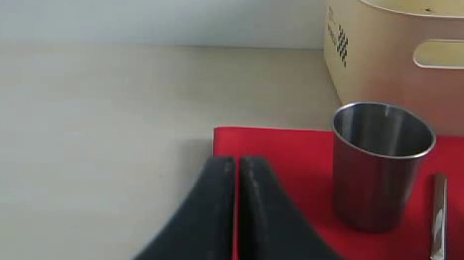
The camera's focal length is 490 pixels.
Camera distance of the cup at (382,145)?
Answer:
Depth: 420mm.
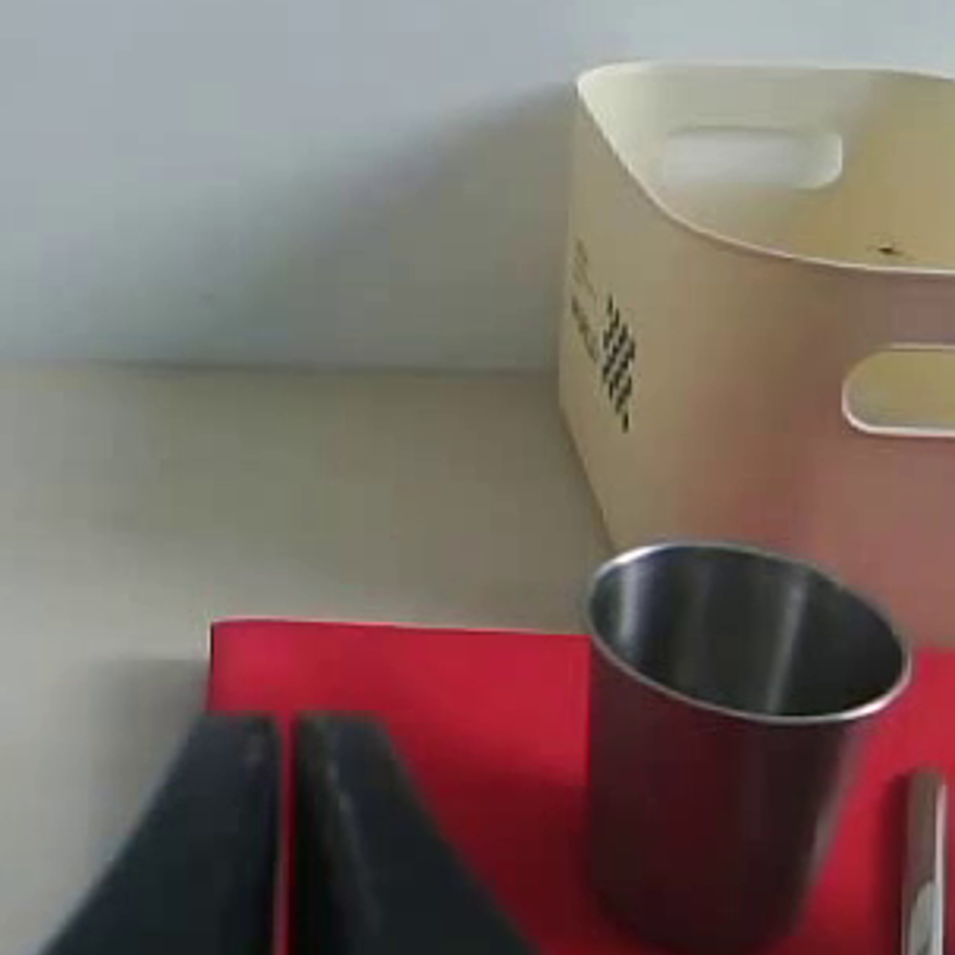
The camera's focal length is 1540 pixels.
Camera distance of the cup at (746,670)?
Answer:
Depth: 420mm.
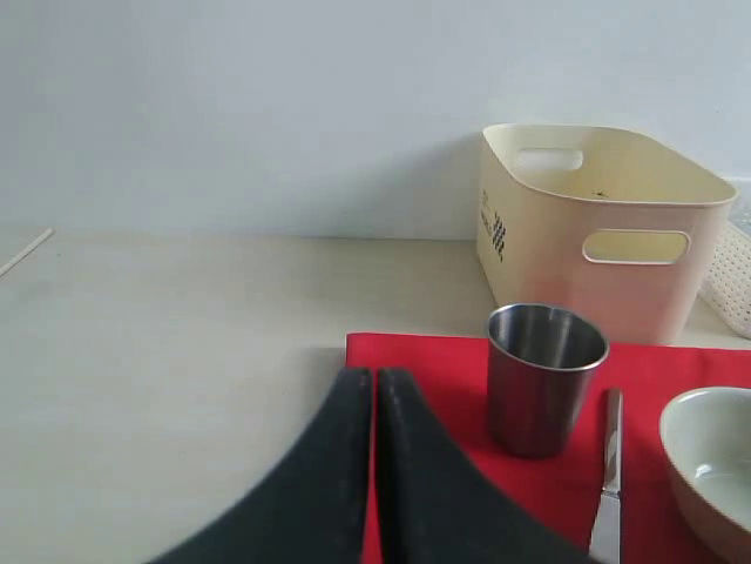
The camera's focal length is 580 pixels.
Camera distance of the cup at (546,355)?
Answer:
Depth: 423mm.
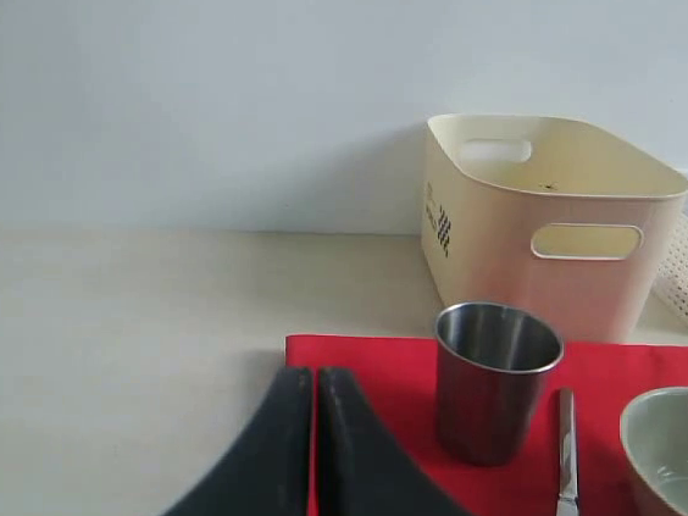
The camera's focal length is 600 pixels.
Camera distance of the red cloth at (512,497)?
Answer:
Depth: 358mm.
